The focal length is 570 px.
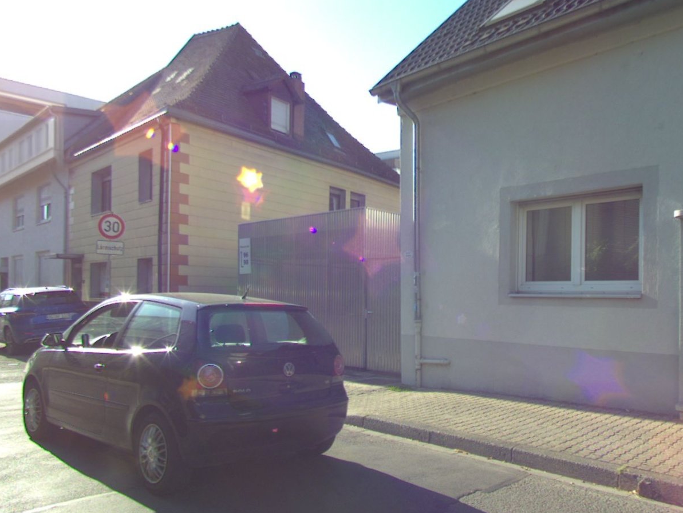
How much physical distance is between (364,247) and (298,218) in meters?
2.03

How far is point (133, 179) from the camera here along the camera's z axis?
1776 centimetres

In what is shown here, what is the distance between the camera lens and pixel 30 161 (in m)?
23.5

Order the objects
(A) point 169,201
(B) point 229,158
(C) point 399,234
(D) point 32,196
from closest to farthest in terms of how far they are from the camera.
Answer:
(C) point 399,234, (A) point 169,201, (B) point 229,158, (D) point 32,196

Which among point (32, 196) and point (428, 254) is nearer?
point (428, 254)

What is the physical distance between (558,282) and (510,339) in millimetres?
1050

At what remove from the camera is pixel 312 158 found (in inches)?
817

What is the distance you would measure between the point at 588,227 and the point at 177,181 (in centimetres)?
1195

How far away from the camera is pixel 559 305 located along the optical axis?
7029 millimetres

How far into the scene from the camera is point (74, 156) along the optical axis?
21803mm

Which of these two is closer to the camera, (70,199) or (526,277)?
(526,277)

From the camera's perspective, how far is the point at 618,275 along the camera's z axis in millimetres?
6424

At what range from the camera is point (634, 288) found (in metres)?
6.32

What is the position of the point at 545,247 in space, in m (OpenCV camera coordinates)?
(3.02, -0.13, 8.15)

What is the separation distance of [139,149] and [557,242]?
44.1 feet

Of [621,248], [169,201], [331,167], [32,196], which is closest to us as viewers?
[621,248]

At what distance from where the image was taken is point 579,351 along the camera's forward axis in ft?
22.3

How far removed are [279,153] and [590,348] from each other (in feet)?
47.0

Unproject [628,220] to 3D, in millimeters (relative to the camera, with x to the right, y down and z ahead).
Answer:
(3708, -452, 7032)

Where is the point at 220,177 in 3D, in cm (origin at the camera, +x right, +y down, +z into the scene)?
(-350, -224, 1744)

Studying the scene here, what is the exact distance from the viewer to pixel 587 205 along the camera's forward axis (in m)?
7.12

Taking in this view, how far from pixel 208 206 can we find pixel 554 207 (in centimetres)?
1142

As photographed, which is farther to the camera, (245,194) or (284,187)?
(284,187)
